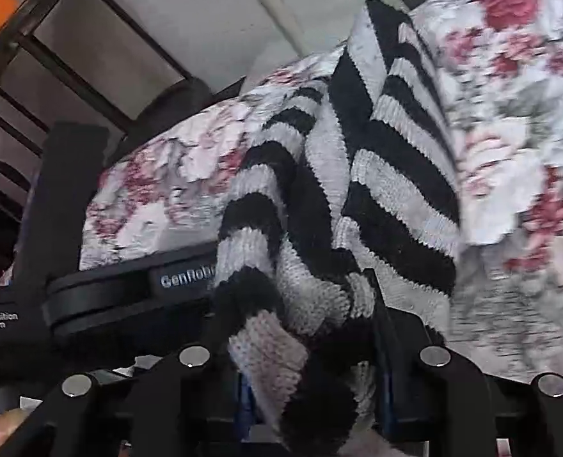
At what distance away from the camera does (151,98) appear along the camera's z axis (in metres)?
1.010

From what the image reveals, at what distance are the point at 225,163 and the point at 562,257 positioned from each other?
1.158 feet

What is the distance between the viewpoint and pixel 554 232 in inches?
7.88

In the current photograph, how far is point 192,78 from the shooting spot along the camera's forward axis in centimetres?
92.6

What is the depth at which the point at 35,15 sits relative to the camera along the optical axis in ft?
1.880

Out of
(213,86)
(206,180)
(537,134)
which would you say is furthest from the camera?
(213,86)

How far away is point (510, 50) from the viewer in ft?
0.853

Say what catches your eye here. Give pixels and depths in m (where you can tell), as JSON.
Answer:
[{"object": "sweater", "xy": [370, 183]}, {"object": "black rack", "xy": [50, 61], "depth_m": 0.632}]

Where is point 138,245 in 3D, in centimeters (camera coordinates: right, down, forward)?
(-18.6, 2.5, 49.0)

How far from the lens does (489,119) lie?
0.264 metres

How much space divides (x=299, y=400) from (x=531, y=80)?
0.964 feet

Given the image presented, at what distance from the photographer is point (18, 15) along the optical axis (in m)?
0.498

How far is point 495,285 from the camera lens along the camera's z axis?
0.215 m

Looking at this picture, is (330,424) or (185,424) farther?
(330,424)

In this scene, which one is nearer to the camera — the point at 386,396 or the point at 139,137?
the point at 386,396

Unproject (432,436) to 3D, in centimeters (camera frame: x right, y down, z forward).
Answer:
(2.7, 4.0, 6.3)

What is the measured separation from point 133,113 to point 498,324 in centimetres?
108.5

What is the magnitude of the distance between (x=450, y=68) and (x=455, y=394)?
0.304 m
